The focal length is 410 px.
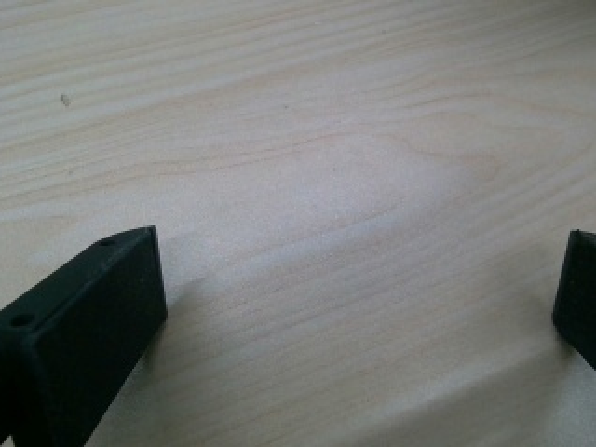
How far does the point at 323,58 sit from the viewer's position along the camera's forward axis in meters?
0.135

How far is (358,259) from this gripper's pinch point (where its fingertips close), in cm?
1.1

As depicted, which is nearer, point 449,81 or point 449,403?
point 449,403

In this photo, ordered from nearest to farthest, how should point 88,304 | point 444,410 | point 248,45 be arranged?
point 88,304, point 444,410, point 248,45

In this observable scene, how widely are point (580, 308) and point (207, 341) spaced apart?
0.260 ft

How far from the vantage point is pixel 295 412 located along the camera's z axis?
0.286 feet

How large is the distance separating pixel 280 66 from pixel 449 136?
0.196ft

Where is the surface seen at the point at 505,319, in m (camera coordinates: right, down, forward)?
(0.049, 0.023, 0.093)

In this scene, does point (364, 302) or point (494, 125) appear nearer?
point (364, 302)

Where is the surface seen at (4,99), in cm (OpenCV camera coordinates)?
(-9.3, -4.0, 13.4)

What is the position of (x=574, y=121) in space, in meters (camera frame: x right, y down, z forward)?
(0.084, -0.031, 0.117)

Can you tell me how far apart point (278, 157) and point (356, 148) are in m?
0.023

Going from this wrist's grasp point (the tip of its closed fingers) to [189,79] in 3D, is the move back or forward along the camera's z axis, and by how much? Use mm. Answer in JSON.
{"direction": "forward", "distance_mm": 21}

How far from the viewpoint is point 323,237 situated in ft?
0.346

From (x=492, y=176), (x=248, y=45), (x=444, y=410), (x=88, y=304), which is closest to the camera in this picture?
(x=88, y=304)

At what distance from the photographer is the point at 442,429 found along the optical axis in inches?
3.29

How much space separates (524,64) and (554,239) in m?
0.064

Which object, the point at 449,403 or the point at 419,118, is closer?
the point at 449,403

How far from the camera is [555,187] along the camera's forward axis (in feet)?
0.354

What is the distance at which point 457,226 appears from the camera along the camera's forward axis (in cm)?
10.4

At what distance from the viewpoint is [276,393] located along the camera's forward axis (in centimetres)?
8.9

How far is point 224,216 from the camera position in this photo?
0.360 feet

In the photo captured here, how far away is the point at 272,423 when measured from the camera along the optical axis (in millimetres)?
87

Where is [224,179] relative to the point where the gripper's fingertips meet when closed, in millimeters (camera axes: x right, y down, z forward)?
(-37, -20, 3)

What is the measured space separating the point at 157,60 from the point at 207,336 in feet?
0.312

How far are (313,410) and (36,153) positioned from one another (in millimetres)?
107

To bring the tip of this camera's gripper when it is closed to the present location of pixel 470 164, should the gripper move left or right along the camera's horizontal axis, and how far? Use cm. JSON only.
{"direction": "right", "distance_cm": 3.3}
